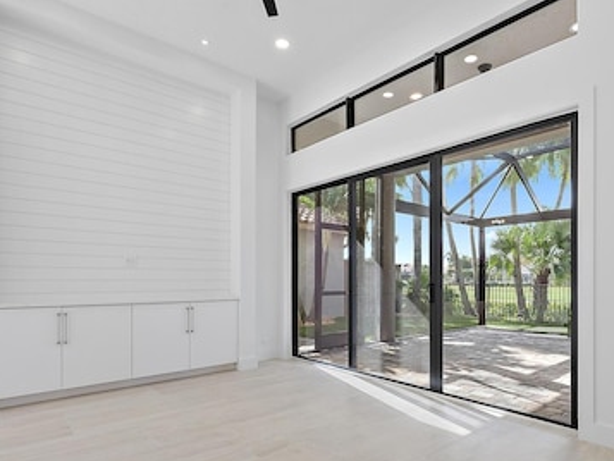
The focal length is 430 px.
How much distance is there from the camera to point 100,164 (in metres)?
4.69

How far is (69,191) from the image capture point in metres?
4.47

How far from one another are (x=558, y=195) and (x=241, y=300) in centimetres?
354

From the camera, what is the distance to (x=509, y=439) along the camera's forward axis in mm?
2664

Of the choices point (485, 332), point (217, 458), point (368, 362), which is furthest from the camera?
point (368, 362)

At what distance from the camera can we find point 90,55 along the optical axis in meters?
4.78

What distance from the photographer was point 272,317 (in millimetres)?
5850

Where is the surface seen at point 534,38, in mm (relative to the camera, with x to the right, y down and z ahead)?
(1806, -1473, 3502)

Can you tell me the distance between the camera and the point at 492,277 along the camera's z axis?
3762 millimetres

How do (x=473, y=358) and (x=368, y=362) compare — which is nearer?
(x=473, y=358)

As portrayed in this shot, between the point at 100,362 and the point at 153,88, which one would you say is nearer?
the point at 100,362

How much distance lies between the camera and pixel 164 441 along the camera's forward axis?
2.80m

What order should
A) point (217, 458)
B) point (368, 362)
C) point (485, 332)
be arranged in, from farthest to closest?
1. point (368, 362)
2. point (485, 332)
3. point (217, 458)

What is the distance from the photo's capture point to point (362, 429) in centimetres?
295

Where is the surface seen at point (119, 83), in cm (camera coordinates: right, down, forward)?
(-198, -151, 493)

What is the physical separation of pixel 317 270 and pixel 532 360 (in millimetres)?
2814

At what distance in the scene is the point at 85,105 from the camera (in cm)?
470

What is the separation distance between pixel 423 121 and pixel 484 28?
86 centimetres

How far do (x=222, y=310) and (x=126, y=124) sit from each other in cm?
228

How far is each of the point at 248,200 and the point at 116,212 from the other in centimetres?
152

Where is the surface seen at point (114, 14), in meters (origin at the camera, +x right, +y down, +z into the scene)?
(-1.81, -1.99, 4.47)

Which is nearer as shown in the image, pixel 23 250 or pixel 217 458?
pixel 217 458

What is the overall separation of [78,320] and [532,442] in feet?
12.9
